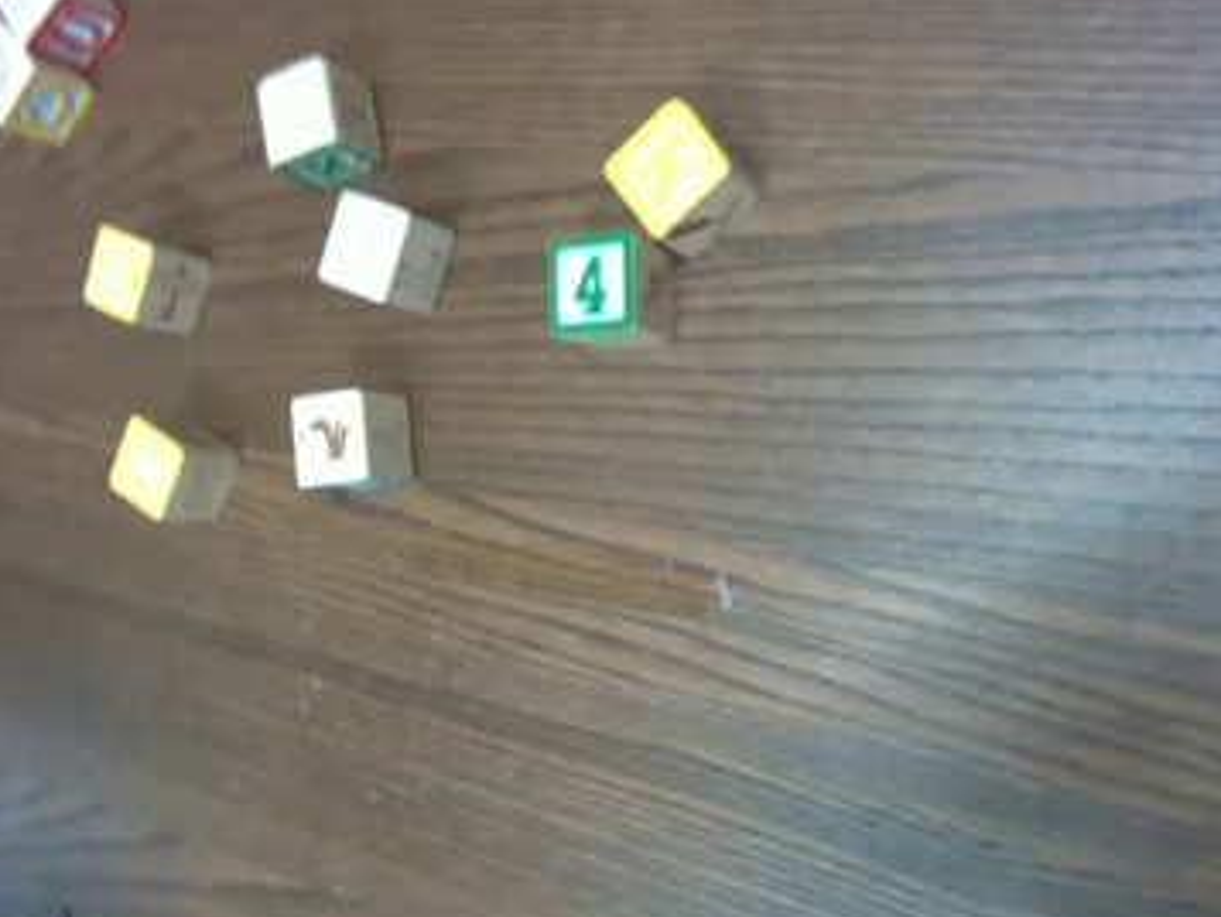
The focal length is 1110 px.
If a scanner bar swept this photo starting at its right side, which would it pass over sooner, the wooden cube seen at 388,254 or the yellow cube seen at 176,467?
the wooden cube

Should I advise someone starting from the yellow cube seen at 176,467 to search to the left in the image for the wooden cube seen at 388,254?
no

If a loop walks image rows from top to bottom, which of the yellow cube seen at 176,467 or the wooden cube seen at 388,254 does it hit last?
the yellow cube

In image coordinates where y increases downward, which object has the bigger y value: the yellow cube seen at 176,467 or the wooden cube seen at 388,254?
the yellow cube

